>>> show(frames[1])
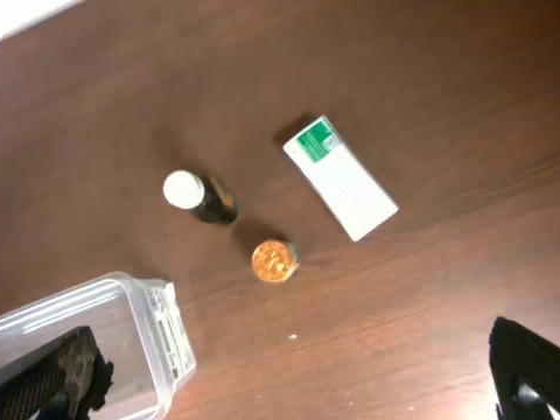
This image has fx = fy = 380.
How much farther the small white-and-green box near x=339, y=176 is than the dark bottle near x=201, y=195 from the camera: 7 centimeters.
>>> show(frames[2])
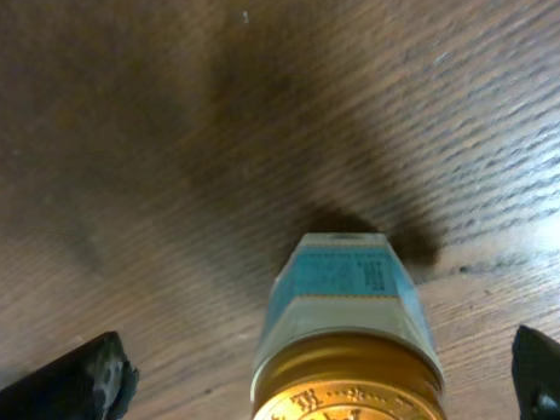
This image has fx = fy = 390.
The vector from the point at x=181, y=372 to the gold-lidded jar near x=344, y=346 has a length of 9 centimeters.
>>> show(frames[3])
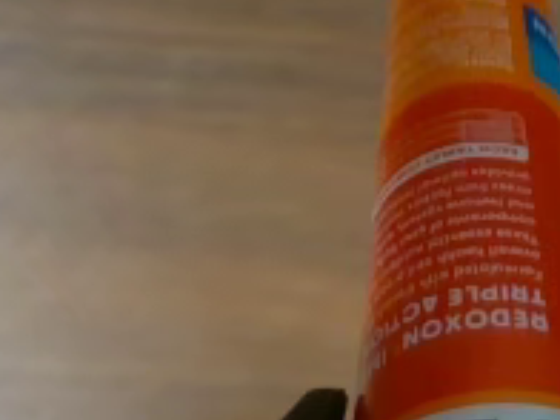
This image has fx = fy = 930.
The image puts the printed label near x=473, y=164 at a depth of 10 centimeters.
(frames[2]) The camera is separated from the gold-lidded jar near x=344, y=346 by 7 centimeters.
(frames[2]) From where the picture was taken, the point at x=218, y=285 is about 13 centimeters away.
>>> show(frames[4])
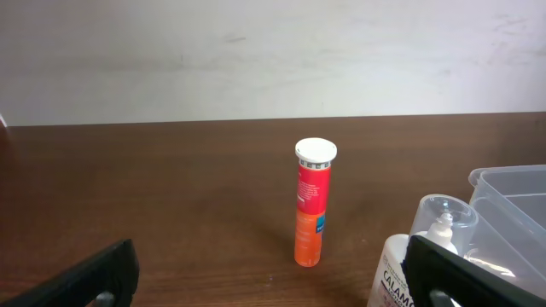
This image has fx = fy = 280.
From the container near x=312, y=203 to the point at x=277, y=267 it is 9 centimeters.
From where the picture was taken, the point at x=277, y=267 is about 29 centimeters away.
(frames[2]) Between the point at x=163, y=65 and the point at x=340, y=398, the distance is 9 centimeters.
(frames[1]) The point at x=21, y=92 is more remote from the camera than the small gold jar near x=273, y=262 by 13 centimeters.
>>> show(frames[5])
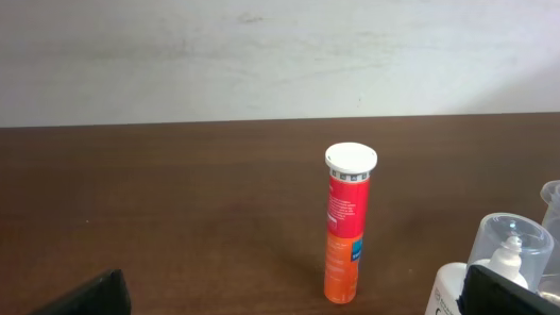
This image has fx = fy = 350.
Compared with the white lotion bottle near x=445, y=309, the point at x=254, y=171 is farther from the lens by 29 centimeters.
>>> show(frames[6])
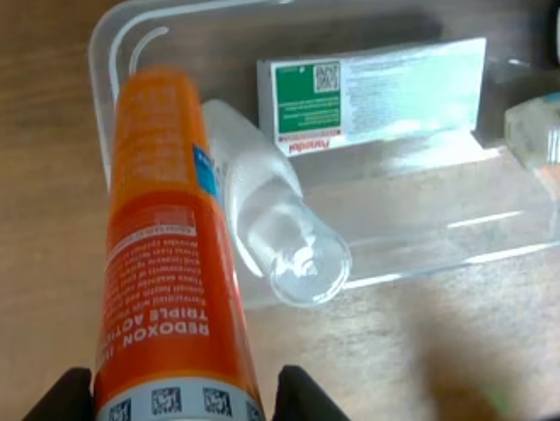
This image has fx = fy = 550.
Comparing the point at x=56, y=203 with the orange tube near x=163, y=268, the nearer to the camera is the orange tube near x=163, y=268.
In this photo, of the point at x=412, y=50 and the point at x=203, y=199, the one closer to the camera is the point at x=203, y=199.
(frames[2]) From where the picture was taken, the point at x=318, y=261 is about 10 centimeters away.
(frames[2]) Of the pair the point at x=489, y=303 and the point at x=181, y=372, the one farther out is the point at x=181, y=372.
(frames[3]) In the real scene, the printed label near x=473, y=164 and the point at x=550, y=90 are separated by 2 centimeters, point to point.
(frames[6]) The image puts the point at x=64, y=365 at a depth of 34 centimeters.
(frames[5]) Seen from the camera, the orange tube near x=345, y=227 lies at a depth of 25 centimeters.
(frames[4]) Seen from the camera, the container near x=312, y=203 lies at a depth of 25 centimeters.
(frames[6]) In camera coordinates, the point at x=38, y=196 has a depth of 30 centimeters.
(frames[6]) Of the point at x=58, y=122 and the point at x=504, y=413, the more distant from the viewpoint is the point at x=504, y=413.
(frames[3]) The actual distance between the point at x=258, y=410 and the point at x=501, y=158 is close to 26 centimeters.
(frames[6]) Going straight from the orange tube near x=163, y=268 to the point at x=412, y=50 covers 24 centimeters.
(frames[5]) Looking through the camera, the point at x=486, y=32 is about 57 centimeters away.
